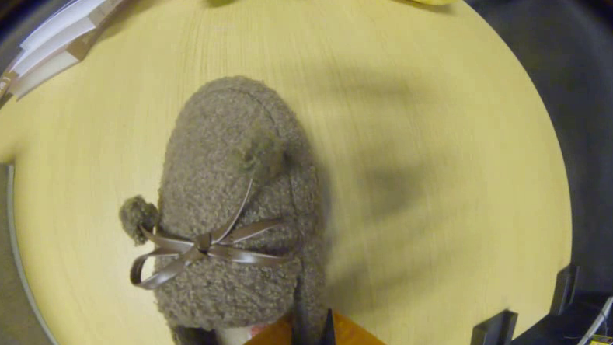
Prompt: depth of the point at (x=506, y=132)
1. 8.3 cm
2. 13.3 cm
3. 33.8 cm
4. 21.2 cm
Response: 4. 21.2 cm

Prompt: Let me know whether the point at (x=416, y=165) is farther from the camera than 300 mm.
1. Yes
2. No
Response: 2. No

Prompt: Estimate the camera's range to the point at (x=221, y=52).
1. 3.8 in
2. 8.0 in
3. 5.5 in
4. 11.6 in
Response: 2. 8.0 in

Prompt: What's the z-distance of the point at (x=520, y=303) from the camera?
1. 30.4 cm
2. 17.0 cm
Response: 2. 17.0 cm

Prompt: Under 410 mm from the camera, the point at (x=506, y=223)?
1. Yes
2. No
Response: 1. Yes

